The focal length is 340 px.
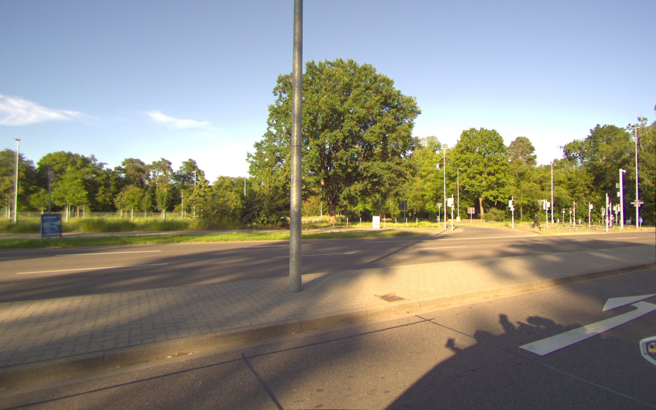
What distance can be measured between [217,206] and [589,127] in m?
88.6

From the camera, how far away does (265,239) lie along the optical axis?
54.4 ft

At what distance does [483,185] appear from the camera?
2940 inches

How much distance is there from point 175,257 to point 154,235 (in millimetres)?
7257

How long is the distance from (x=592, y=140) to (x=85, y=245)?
310ft

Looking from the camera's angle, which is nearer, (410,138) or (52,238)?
(52,238)

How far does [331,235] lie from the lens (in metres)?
19.6

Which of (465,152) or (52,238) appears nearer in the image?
(52,238)

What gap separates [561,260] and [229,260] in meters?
8.94

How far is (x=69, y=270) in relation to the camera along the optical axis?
7.41 meters

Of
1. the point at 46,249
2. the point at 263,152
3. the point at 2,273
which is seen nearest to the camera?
the point at 2,273

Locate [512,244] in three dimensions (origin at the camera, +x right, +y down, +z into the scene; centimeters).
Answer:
(796, 155, 1475)

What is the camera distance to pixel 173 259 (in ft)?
30.3

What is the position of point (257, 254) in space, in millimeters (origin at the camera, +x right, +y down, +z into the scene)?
(-2249, 1389, 10300)

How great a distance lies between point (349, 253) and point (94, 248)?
28.7ft

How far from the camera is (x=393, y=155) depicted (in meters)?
38.7

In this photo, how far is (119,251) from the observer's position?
34.8ft

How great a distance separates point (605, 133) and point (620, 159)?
1761 cm

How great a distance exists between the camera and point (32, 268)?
7.57 m

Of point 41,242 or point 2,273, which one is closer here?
point 2,273

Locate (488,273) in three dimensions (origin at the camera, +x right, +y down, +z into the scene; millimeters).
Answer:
(3318, 1334, 7087)

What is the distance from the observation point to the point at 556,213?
248 feet

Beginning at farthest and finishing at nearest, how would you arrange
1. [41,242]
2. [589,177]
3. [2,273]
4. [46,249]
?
[589,177] > [41,242] > [46,249] > [2,273]
